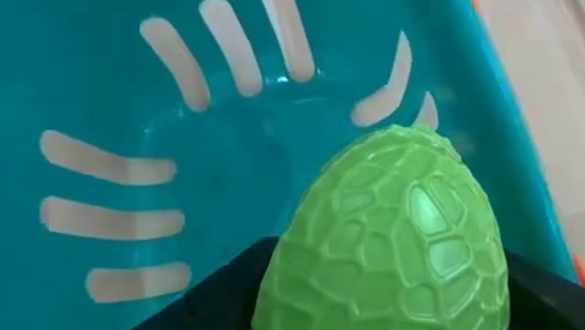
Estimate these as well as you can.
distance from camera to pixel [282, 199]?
Approximately 8.5 in.
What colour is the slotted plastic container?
Teal blue
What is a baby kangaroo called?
A joey
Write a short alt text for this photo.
A bumpy green object held over a teal plastic basket with slots, seen from a wrist camera.
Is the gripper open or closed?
It's hard to tell, because the bumpy object at the bottom hides most of the gripper.
